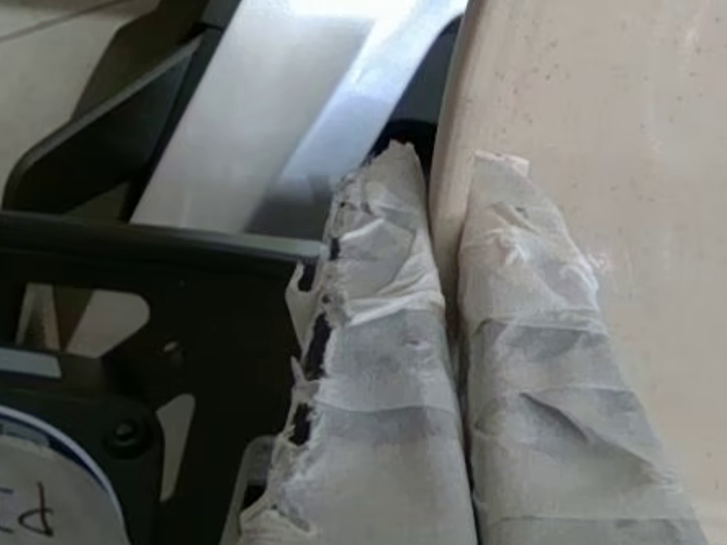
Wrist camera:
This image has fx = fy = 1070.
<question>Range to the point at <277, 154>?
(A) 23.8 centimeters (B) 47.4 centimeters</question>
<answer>B</answer>
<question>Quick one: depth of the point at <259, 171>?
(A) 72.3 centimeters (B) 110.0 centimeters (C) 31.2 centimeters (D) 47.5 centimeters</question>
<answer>D</answer>
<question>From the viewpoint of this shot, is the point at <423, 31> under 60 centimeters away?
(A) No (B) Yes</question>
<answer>B</answer>
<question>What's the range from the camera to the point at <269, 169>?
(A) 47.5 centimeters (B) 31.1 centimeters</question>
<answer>A</answer>
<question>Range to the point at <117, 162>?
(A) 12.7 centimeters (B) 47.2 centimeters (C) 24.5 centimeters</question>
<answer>B</answer>
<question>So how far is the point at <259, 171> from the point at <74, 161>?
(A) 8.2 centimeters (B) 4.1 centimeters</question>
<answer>A</answer>
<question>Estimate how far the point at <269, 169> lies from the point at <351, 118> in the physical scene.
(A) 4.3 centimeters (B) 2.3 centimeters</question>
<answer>A</answer>
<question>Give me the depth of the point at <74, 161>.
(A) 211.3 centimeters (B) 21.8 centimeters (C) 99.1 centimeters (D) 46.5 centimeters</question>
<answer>D</answer>
